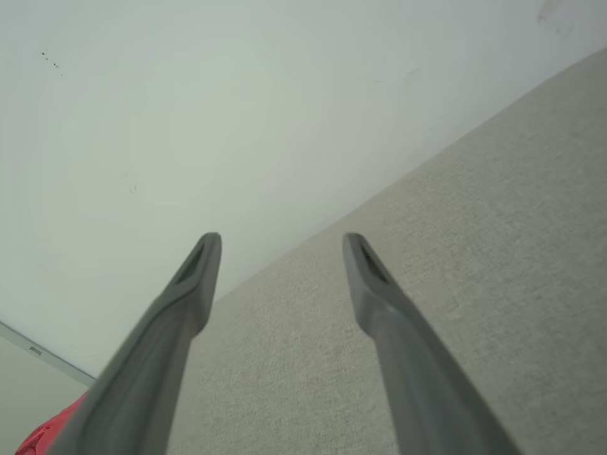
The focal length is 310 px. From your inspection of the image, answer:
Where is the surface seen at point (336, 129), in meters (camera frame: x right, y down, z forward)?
(0.058, -0.177, 0.558)

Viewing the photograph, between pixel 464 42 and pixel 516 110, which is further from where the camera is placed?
pixel 464 42

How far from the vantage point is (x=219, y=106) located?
0.543 m

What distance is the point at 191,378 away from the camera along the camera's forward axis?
0.403 metres

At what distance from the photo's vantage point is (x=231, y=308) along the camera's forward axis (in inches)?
18.95

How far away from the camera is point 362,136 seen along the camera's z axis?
56.4cm

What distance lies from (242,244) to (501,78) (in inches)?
22.15

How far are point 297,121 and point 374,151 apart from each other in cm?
15.1

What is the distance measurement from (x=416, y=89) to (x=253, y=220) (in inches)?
15.23

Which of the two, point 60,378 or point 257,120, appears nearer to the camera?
point 257,120

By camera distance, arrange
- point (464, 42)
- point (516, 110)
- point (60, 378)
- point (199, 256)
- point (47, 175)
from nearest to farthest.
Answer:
point (199, 256) → point (516, 110) → point (464, 42) → point (47, 175) → point (60, 378)

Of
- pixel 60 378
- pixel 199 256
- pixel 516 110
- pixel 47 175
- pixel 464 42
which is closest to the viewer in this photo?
pixel 199 256

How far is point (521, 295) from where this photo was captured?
0.212 meters

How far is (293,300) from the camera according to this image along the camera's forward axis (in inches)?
14.84

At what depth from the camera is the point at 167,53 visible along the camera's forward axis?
0.502m

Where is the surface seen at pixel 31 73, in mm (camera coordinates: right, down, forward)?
(-504, -287, 517)

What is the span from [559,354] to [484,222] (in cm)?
12.5

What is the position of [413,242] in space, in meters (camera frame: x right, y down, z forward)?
(0.108, 0.015, 0.314)

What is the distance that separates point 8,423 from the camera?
2.428 feet

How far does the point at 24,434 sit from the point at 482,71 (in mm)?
1359

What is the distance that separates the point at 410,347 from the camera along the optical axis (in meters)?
0.070

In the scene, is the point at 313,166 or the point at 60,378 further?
the point at 60,378

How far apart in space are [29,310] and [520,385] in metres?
1.125
